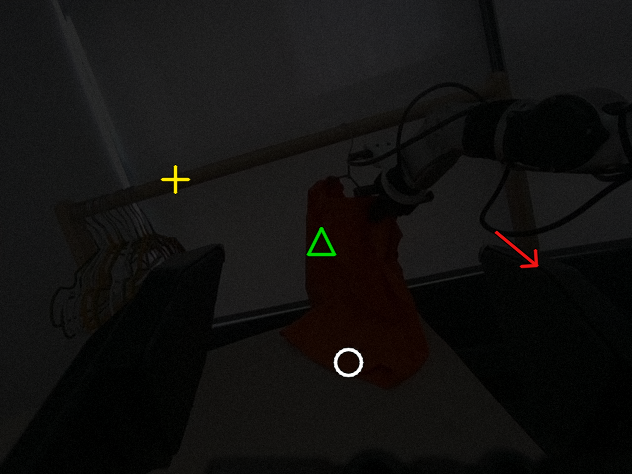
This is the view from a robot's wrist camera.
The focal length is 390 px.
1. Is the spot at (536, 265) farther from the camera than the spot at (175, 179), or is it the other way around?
the spot at (175, 179)
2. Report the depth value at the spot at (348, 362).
54.0 centimetres
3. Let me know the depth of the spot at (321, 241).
72.1 centimetres
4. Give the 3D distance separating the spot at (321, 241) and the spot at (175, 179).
29.3 centimetres
